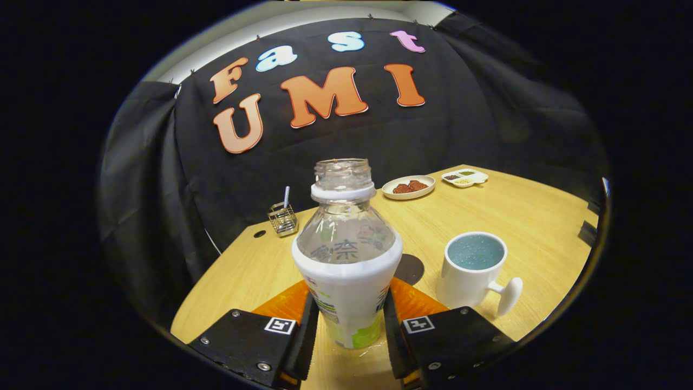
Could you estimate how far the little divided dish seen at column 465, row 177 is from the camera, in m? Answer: 0.513 metres.
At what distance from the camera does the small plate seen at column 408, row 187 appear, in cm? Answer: 56.1 centimetres.
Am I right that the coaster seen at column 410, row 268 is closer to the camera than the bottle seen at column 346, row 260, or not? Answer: No.
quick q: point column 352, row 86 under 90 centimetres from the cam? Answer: Yes.
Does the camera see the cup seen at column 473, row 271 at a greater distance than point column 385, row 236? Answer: Yes.
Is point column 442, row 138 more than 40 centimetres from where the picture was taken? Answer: Yes.
